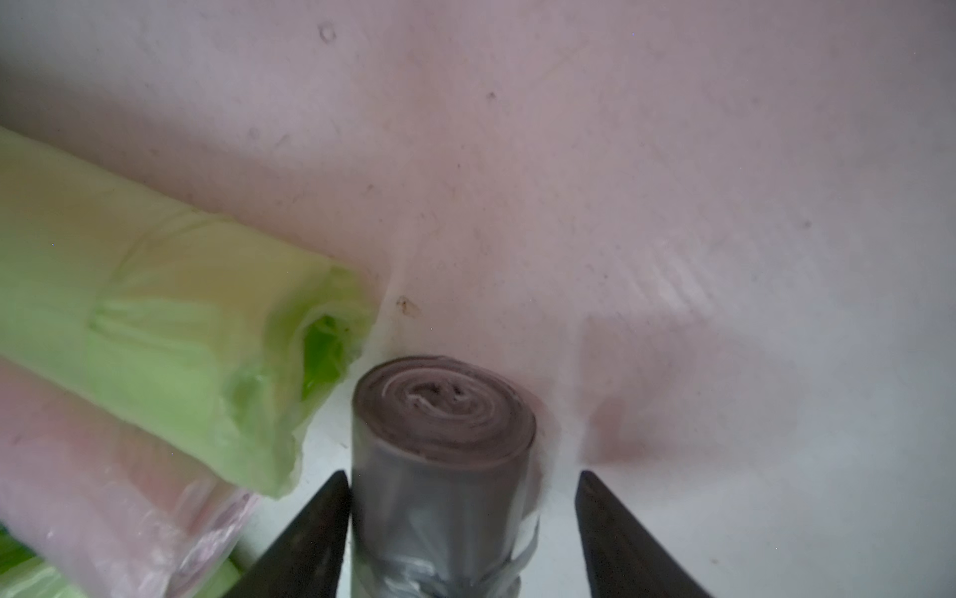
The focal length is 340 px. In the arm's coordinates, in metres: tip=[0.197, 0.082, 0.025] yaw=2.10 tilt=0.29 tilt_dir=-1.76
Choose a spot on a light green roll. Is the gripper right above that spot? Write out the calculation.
Light green roll: at (197, 325)
Going straight down, the gripper lands at: (463, 490)
Gap right in the picture ≈ -0.053 m
Gap up in the picture ≈ 0.050 m
Picture right, in the arm's axes = (cos(yaw), sin(yaw)) = (cos(2.10), sin(2.10)) = (-0.505, 0.863)
Picture up, in the arm's axes = (-sin(yaw), cos(yaw)) = (-0.863, -0.505)
Move = gap right × picture right + gap up × picture up = -0.053 × (-0.505, 0.863) + 0.050 × (-0.863, -0.505) = (-0.016, -0.071) m
Goal = tip + move = (0.197, 0.082) + (-0.016, -0.071) = (0.181, 0.011) m
Distance to move = √((-0.016)² + (-0.071)²) = 0.073 m
Lined up (within 0.02 m)? 0.073 ≥ 0.02, so no
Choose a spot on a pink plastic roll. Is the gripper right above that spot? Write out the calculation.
Pink plastic roll: at (117, 507)
Going straight down, the gripper lands at: (463, 490)
Gap right in the picture ≈ -0.094 m
Gap up in the picture ≈ -0.004 m
Picture right, in the arm's axes = (cos(yaw), sin(yaw)) = (cos(2.10), sin(2.10)) = (-0.505, 0.863)
Picture up, in the arm's axes = (-sin(yaw), cos(yaw)) = (-0.863, -0.505)
Move = gap right × picture right + gap up × picture up = -0.094 × (-0.505, 0.863) + (-0.004) × (-0.863, -0.505) = (0.051, -0.079) m
Goal = tip + move = (0.197, 0.082) + (0.051, -0.079) = (0.248, 0.003) m
Distance to move = √(0.051² + (-0.079)²) = 0.094 m
Lined up (within 0.02 m)? 0.094 ≥ 0.02, so no
